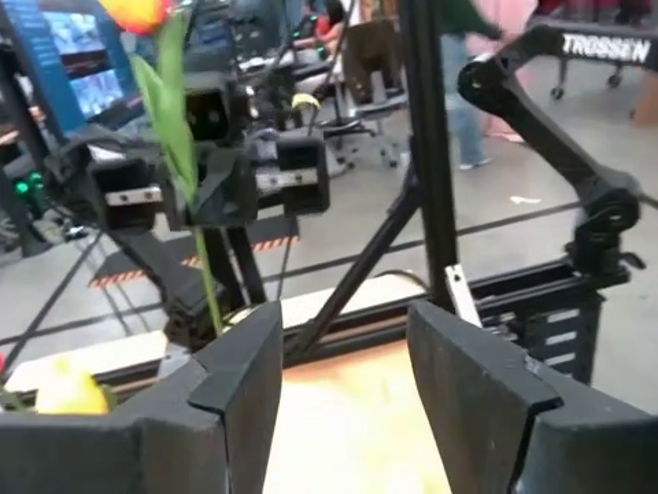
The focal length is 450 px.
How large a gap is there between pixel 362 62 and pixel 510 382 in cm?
373.3

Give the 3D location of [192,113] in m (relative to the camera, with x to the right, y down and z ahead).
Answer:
(-0.108, -0.105, 0.345)

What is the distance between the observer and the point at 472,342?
0.082 meters

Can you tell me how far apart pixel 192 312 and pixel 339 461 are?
0.264 m

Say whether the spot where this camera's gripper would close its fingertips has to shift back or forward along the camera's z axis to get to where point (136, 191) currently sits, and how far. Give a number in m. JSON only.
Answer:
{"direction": "forward", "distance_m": 0.241}

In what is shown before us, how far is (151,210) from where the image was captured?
0.360m

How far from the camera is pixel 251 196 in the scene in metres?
0.347

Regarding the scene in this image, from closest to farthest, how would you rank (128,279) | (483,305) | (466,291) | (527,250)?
1. (466,291)
2. (483,305)
3. (527,250)
4. (128,279)

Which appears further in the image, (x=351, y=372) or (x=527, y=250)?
(x=527, y=250)

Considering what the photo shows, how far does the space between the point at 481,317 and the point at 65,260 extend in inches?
140.86

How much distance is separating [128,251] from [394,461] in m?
0.430

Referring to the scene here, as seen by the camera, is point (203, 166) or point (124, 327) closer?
point (203, 166)

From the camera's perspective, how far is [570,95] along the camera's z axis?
4556 mm

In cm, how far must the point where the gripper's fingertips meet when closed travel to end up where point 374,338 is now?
57.3

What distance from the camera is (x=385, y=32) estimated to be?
133.89 inches

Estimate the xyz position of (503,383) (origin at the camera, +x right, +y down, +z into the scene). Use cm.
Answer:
(2.6, 2.0, 6.7)

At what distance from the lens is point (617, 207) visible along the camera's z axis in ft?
2.068

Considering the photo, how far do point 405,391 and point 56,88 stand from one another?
3.263ft

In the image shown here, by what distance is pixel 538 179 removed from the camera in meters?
3.097

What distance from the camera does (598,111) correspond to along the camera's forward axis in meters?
3.989

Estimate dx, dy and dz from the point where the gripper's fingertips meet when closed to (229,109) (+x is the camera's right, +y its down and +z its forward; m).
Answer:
(-0.082, -0.128, 0.236)

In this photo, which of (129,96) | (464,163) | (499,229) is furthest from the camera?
(464,163)

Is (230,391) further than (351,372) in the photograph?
No

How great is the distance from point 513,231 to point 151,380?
2303mm

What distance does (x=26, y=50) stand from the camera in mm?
900

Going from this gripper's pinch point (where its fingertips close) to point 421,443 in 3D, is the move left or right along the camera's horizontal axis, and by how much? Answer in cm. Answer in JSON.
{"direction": "right", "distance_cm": 10.1}

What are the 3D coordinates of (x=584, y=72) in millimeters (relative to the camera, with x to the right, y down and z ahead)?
(2917, -2001, 5224)
